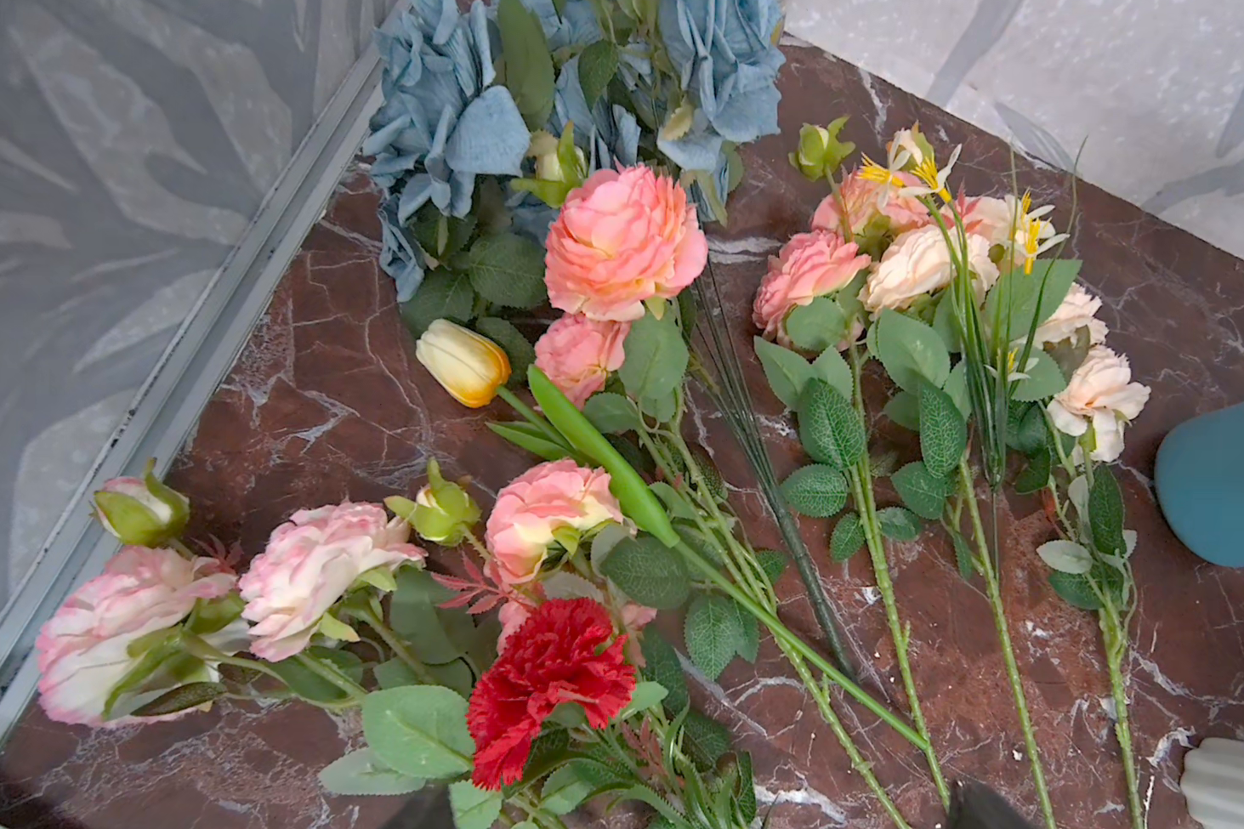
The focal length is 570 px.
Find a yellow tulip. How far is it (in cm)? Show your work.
Location: (463, 360)
Edges: (443, 386), (480, 335)
Span in the image = √((480 − 443)² + (386 − 335)²) = 63 px
Actual span ≈ 3.0 cm
Distance from the camera = focal length × actual span ÷ span in the image = 570 × 3.0 ÷ 63 = 27.1 cm
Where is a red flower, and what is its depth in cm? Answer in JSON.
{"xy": [560, 661], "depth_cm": 21.0}
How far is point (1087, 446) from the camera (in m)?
0.372
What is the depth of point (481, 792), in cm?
23.7
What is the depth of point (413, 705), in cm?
23.0
